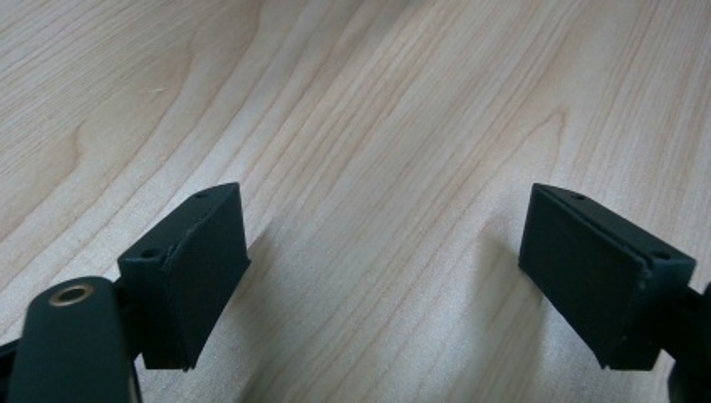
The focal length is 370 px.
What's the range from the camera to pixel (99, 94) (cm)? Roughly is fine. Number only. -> 13
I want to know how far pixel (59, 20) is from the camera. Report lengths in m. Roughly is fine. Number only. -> 0.15
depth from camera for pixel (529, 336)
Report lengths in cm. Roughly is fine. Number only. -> 9
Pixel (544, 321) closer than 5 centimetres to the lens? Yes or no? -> no
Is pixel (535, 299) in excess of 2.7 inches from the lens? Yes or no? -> yes
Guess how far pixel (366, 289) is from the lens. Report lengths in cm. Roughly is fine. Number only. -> 10
